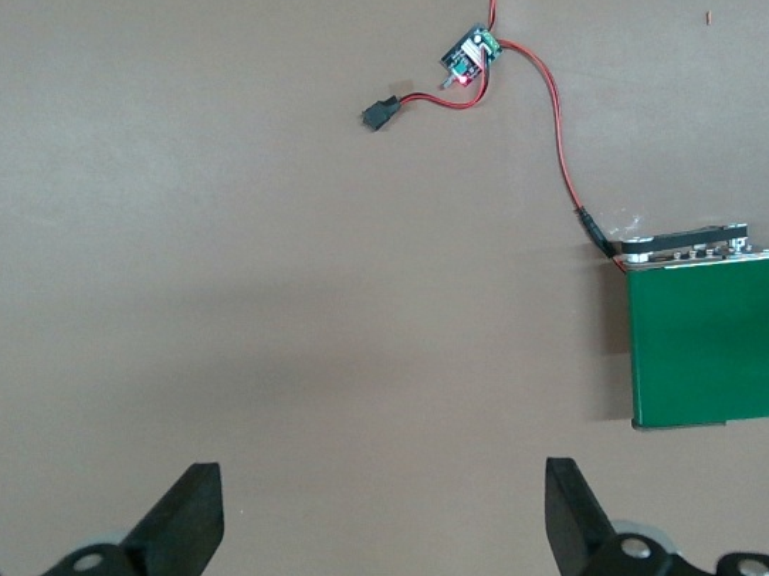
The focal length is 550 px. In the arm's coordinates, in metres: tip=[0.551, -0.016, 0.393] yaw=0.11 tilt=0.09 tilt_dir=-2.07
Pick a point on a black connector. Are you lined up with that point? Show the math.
Black connector: at (380, 111)
Going straight down, the gripper lands at: (432, 262)
Offset right in the image ≈ -0.046 m
Offset up in the image ≈ 0.150 m
Image right, in the arm's axes = (cos(yaw), sin(yaw)) = (cos(0.11), sin(0.11)) = (0.994, 0.110)
Image up, in the arm's axes = (-sin(yaw), cos(yaw)) = (-0.110, 0.994)
Move = offset right × image right + offset up × image up = -0.046 × (0.994, 0.110) + 0.150 × (-0.110, 0.994) = (-0.062, 0.144) m
Goal = tip + move = (0.551, -0.016) + (-0.062, 0.144) = (0.489, 0.128) m
Distance to move = √((-0.062)² + 0.144²) = 0.157 m
Lined up (within 0.02 m)? 0.157 ≥ 0.02, so no
